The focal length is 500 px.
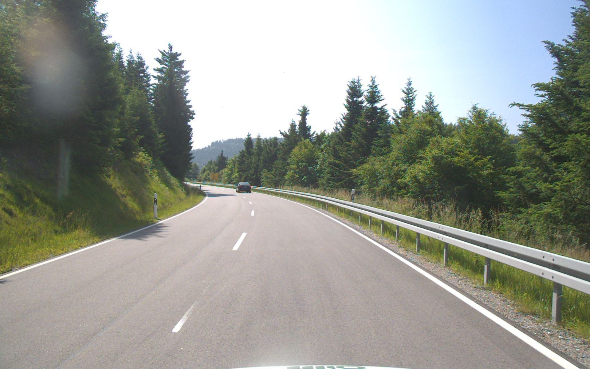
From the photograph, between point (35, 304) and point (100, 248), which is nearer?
point (35, 304)

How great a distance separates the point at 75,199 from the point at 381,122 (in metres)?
37.2

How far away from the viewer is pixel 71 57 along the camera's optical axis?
20.4 metres

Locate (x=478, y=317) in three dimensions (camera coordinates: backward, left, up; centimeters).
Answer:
(-586, -211, -153)

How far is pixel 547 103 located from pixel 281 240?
27.4 ft

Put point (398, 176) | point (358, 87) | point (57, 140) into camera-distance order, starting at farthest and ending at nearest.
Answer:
point (358, 87) → point (398, 176) → point (57, 140)

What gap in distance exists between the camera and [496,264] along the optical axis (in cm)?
774

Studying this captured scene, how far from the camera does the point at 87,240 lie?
13.6 meters

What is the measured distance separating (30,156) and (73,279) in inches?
521

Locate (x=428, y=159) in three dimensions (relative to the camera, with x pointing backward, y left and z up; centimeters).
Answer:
(-2919, -758, 122)

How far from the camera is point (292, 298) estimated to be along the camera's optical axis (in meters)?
6.63

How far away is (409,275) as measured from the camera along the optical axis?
843cm

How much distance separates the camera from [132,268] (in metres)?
8.97

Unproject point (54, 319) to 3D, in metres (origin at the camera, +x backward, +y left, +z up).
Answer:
(-5.66, 2.79, -1.49)

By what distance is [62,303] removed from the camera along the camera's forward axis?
6.38 m

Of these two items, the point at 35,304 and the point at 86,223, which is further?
the point at 86,223

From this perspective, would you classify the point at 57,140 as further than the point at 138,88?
No

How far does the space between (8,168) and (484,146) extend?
80.1 ft

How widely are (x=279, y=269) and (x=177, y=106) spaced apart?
5646 centimetres

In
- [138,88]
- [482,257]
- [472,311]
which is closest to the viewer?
[472,311]

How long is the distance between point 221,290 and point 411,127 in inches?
1357

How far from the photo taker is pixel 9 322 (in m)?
5.57

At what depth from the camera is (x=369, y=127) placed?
165ft
